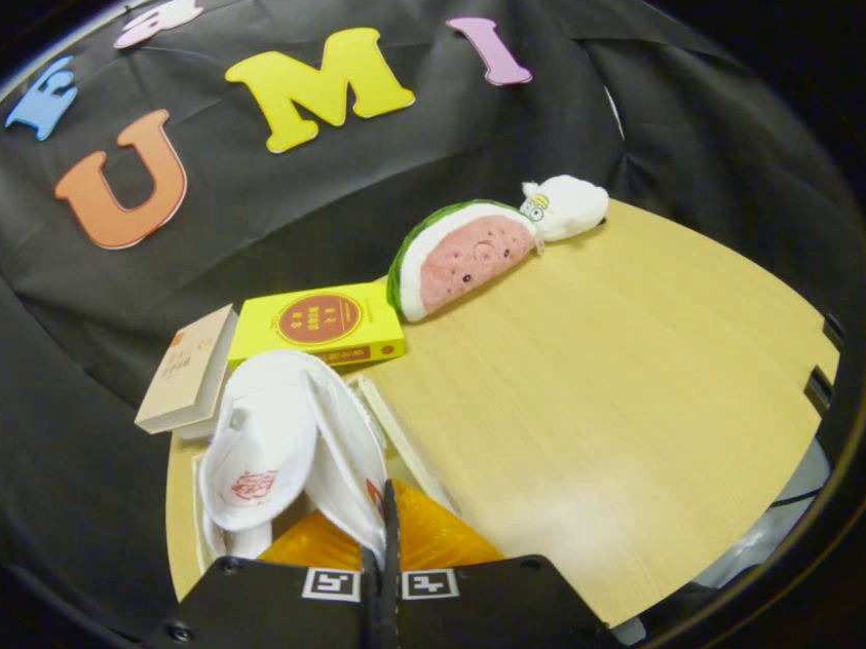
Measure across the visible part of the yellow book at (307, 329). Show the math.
Real size ≈ 25.8 cm
Opposite edges: (233, 339), (398, 318)
Apparent size = √((398 - 233)² + (339 - 318)²) = 166 px
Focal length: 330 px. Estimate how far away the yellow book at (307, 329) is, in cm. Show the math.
Distance from the camera = focal length × real size / apparent size = 330 × 25.8 / 166 = 51.3 cm
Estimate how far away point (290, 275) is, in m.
0.710
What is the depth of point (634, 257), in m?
0.468
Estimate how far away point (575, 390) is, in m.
0.346
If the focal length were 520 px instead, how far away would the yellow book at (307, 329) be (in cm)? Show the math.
Distance from the camera = focal length × real size / apparent size = 520 × 25.8 / 166 = 80.8 cm
